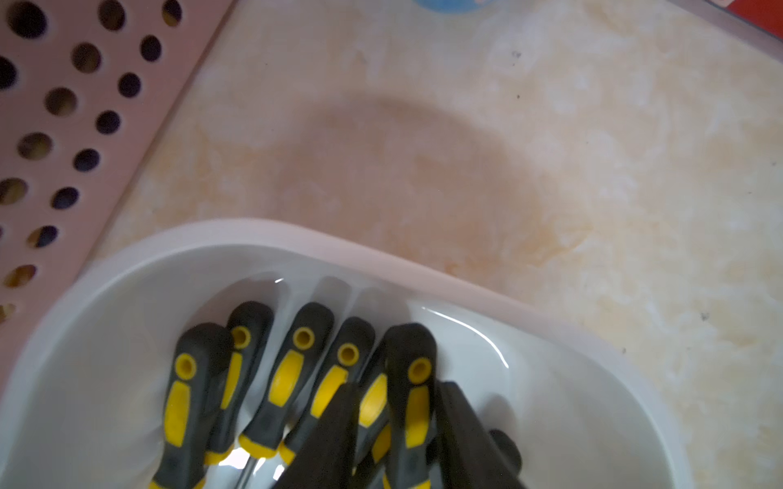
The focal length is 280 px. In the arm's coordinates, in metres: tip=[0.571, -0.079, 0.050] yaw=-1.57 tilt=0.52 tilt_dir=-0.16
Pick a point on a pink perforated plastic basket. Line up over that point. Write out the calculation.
Pink perforated plastic basket: at (84, 127)
Where the gripper would land: (396, 396)
Gap right in the picture ≈ -0.105 m
Gap up in the picture ≈ 0.087 m
Picture right, in the arm's axes = (cos(yaw), sin(yaw)) = (cos(-1.57), sin(-1.57)) = (0.001, -1.000)
Picture up, in the arm's axes = (-sin(yaw), cos(yaw)) = (1.000, 0.001)
Move = gap right · picture right + gap up · picture up = -0.105 · (0.001, -1.000) + 0.087 · (1.000, 0.001) = (0.087, 0.105) m
New position = tip + move = (0.571, -0.079) + (0.087, 0.105) = (0.658, 0.026) m
Length of the move = √(0.087² + 0.105²) = 0.136 m
Lined up before moving (within 0.02 m)? 0.136 ≥ 0.02, so no
